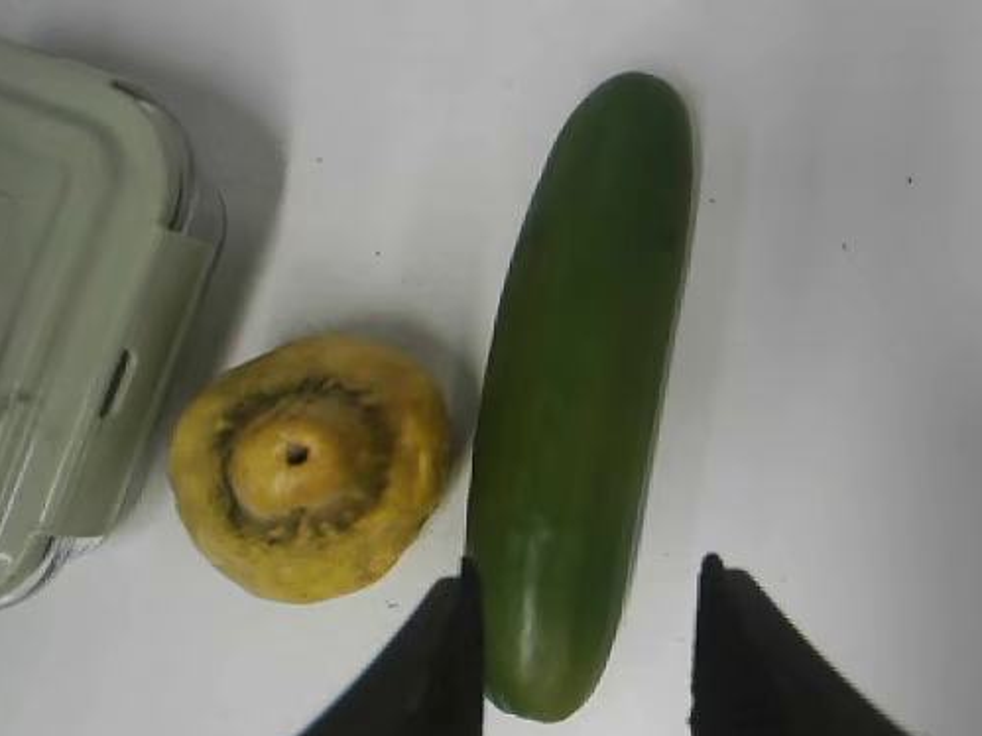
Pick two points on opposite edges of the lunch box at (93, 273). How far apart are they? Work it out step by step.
Actual span ≈ 12.5 cm
Endpoints: (93, 67), (93, 540)
Apparent span = 540 - 67 = 473 px
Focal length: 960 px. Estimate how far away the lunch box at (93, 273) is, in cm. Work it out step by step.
Distance = focal length · actual span / apparent span = 960 · 12.5 / 473 = 25.4 cm
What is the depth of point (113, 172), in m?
0.248
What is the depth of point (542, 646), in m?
0.251
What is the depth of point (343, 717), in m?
0.084
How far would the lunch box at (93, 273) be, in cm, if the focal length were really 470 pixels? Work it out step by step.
Distance = focal length · actual span / apparent span = 470 · 12.5 / 473 = 12.4 cm
